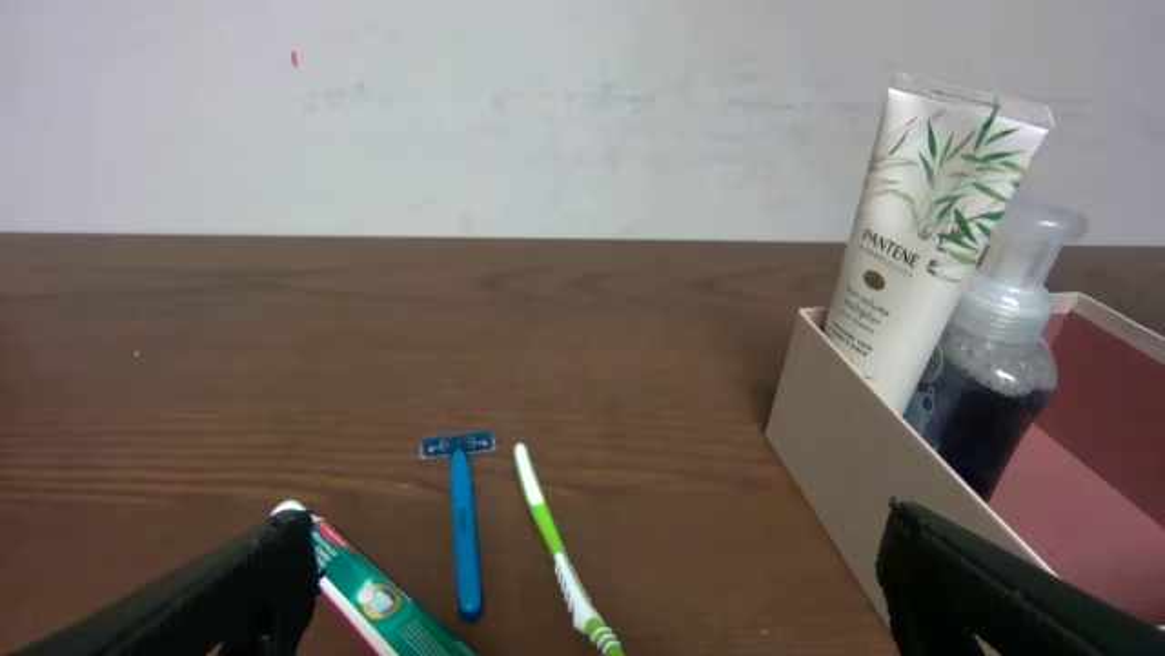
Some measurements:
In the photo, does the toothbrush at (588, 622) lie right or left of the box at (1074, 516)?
Left.
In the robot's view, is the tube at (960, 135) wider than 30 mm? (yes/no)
Yes.
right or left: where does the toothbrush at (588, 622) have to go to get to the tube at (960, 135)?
Right.
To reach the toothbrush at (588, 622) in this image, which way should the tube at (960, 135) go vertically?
Down.
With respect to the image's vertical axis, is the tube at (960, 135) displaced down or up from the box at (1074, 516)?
Up.
